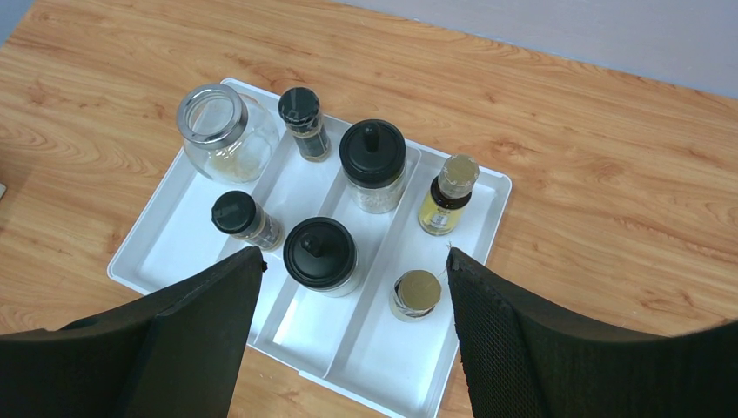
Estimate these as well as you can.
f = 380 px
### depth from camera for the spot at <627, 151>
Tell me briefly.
The camera is 17.6 inches from the spot at <627, 151>.

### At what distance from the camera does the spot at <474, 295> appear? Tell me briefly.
Maybe 4.2 inches.

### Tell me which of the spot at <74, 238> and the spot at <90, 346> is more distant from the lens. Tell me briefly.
The spot at <74, 238> is more distant.

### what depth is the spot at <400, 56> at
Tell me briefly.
Around 19.9 inches.

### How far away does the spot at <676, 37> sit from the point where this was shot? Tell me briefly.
Its depth is about 16.2 inches.

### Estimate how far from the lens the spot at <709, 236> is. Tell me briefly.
16.2 inches or so.

